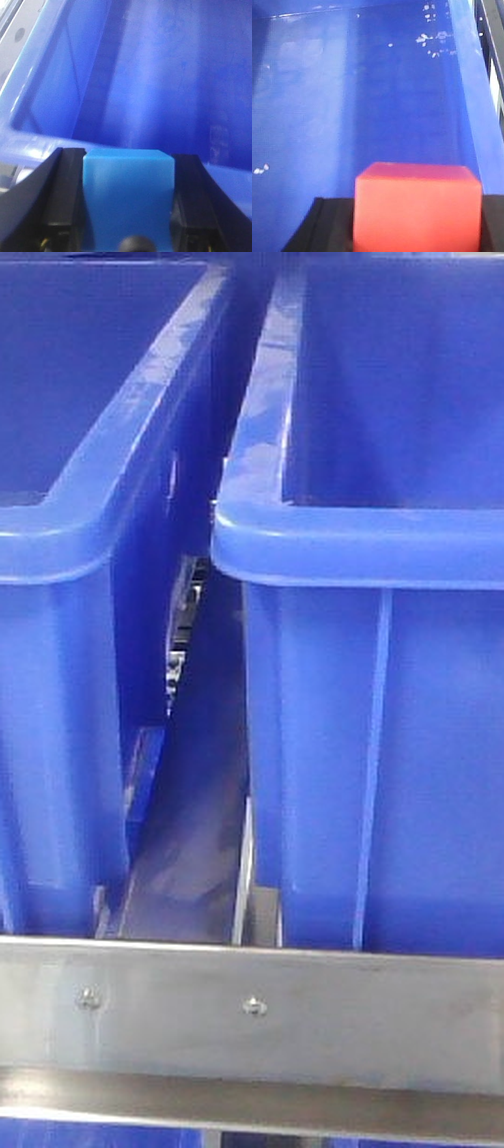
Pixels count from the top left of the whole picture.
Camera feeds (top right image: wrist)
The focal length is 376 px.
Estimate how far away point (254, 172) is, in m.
0.415
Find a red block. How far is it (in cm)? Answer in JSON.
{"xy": [417, 246], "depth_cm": 9.8}
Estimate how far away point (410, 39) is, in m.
0.521
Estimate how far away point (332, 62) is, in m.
0.506
